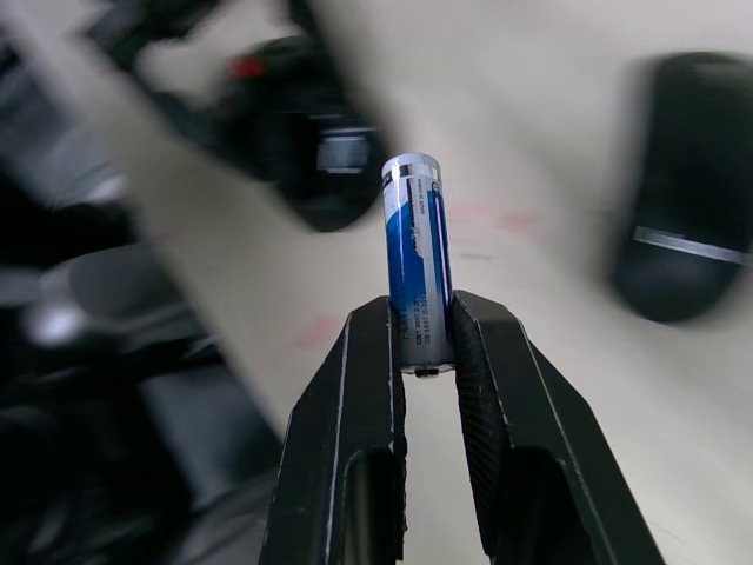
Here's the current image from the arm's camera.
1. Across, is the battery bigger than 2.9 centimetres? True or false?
false
